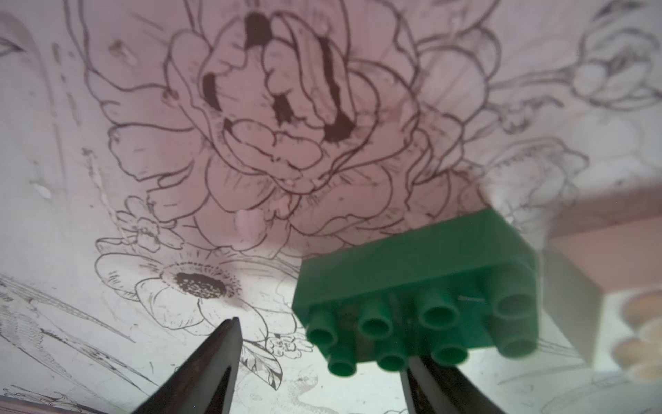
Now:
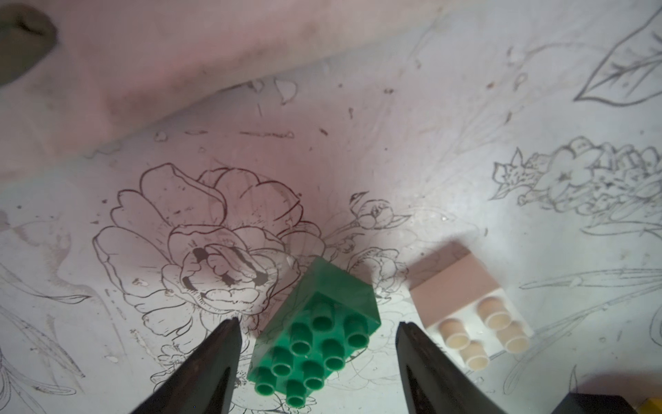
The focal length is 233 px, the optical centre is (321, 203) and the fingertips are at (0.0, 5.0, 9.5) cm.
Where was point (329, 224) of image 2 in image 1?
[522, 57]
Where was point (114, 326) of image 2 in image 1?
[57, 131]
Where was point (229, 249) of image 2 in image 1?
[315, 42]
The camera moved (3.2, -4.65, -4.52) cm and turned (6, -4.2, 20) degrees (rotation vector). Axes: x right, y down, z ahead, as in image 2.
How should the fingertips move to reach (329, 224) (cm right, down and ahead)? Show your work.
In image 1: (522, 57)
Lens distortion: small
With the camera's turn undone = (522, 57) rotated by (-6, 4.2, -20) degrees = (478, 21)
Parallax in y = 21 − 224 = -203 px
Pixels from centre = 21 − 203 = -182 px
Depth = (focal length × move down − pixels from centre × move ahead) ÷ parallax = (233 × (-4.65) − (-182) × (-4.52)) ÷ (-203) = (-1083.45 − 822.64) ÷ (-203) = -1906.09 ÷ (-203) = 9.4 cm
Right of the camera = (x − centre x) × depth ÷ focal length = (329 − 321) × 9.4 ÷ 233 = 0.3 cm
Down from the camera = (y − centre y) × depth ÷ focal length = (224 − 203) × 9.4 ÷ 233 = 0.8 cm
Offset = (right, down, depth) − fingertips = (0.3, 0.8, 9.4) − (0.0, 5.0, 9.5) = (0.3, -4.2, -0.1) cm
Between the fingers? no
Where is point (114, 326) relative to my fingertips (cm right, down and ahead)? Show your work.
In image 1: (57, 131)
Lens distortion: small, but non-square pixels can throw off triangulation
Depth by eye ≈ 12.5 cm
Right of the camera ≈ -11.1 cm
Down from the camera ≈ 6.2 cm
Offset = (right, down, depth) − fingertips = (-11.1, 6.2, 12.5) − (0.0, 5.0, 9.5) = (-11.1, 1.2, 3.0) cm
Between the fingers? no
